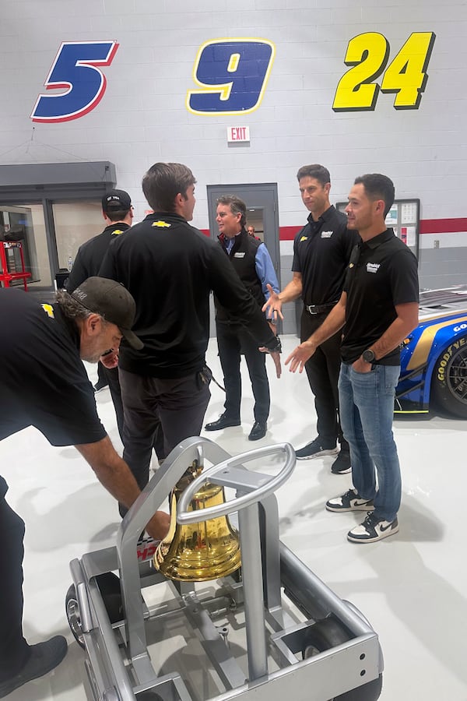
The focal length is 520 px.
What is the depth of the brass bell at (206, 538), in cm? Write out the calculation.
Endpoints: (196, 460), (196, 582)
True size ≈ 33.9 cm
Apparent size = 582 - 460 = 122 px
Depth = focal length × true size / apparent size = 520 × 33.9 / 122 = 144.5 cm
